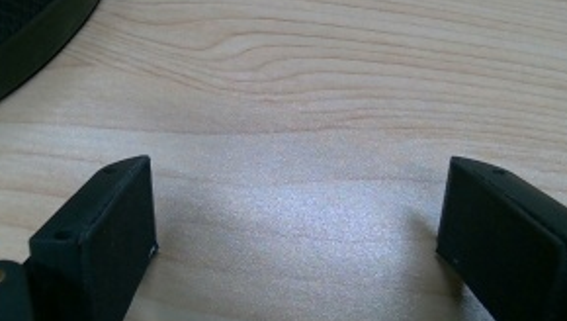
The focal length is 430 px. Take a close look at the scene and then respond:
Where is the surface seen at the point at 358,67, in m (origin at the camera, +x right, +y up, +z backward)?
(0.023, 0.029, -0.135)

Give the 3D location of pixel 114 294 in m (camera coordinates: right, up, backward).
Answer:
(-0.028, -0.022, -0.068)

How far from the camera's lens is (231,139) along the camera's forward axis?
120mm

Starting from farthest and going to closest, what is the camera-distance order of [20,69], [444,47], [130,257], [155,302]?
[444,47]
[20,69]
[155,302]
[130,257]

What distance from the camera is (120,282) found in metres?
0.071

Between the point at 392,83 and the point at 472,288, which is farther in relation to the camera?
the point at 392,83

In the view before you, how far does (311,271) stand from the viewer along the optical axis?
0.103 meters

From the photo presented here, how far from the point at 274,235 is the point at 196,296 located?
2.4cm

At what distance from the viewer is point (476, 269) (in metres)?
0.082

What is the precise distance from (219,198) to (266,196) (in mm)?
12

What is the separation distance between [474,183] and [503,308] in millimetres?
22

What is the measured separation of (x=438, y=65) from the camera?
0.448 ft

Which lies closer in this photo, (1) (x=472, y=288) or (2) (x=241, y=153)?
(1) (x=472, y=288)

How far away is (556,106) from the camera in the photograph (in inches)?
5.16

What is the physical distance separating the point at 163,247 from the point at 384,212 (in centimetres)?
5.7

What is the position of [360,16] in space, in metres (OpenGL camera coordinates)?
(0.026, 0.049, -0.145)

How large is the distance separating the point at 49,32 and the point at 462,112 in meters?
0.125

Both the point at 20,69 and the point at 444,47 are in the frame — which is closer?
the point at 20,69

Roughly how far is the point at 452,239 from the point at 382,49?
7.3 centimetres

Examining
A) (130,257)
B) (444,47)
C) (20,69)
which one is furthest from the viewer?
(444,47)

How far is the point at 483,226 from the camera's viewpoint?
7.9 centimetres

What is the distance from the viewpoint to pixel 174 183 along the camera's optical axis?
112 millimetres

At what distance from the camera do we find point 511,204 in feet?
0.236
